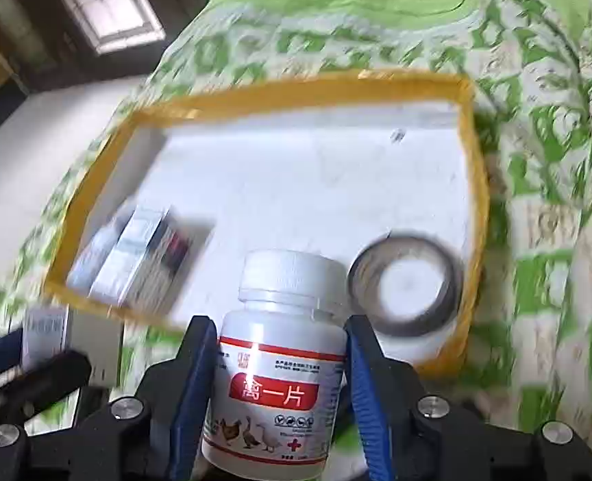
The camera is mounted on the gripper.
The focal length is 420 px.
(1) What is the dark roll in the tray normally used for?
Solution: Sticking or sealing things
(2) Which of the yellow-rimmed white tray at (477, 194) or the upright white pill bottle at (279, 373) is the shorter distance from the camera?
Solution: The upright white pill bottle is the nearer one.
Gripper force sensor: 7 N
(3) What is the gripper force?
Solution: 7 N
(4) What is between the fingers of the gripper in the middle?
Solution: A white bottle with a white cap is between its fingers.
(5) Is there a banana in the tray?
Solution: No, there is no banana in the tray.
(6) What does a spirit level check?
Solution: A spirit level checks whether a surface is level or upright.
